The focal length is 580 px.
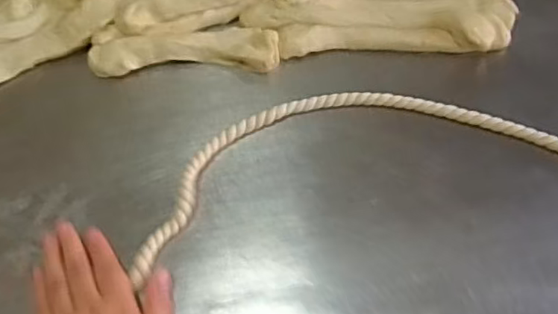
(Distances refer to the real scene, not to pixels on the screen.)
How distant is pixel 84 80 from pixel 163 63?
0.074 metres

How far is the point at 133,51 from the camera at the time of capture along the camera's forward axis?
1.793 ft

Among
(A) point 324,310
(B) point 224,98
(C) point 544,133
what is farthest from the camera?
(B) point 224,98

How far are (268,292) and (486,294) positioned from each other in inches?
6.70

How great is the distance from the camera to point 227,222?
0.479 meters

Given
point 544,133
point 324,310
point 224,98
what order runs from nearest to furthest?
point 324,310 → point 544,133 → point 224,98

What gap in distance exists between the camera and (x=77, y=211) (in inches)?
19.27

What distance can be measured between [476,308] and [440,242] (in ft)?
0.191

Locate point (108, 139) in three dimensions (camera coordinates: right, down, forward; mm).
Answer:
(-151, -15, 528)

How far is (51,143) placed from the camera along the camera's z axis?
0.529 m

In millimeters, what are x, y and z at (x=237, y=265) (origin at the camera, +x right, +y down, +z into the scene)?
(-32, 86, 460)

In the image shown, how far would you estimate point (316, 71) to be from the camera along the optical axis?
0.545m

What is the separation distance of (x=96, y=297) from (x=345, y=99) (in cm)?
26.3

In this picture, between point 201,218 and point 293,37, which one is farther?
point 293,37

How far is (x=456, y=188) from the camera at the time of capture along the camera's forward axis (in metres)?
0.478

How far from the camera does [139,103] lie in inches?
21.41

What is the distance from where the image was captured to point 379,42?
21.63 inches

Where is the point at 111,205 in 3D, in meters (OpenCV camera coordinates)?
(-0.140, 0.041, 0.496)

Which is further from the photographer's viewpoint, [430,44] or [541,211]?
[430,44]

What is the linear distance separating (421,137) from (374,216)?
0.287 feet

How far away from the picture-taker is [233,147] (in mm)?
515

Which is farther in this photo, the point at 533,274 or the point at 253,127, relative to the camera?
the point at 253,127

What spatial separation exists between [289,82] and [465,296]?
24.5cm
